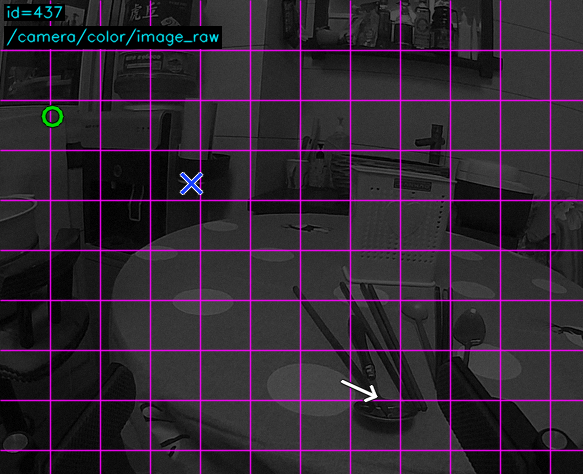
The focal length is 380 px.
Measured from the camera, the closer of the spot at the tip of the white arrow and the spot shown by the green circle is the spot at the tip of the white arrow.
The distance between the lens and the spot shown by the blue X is 0.98 metres.
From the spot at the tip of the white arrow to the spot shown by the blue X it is 0.83 metres.
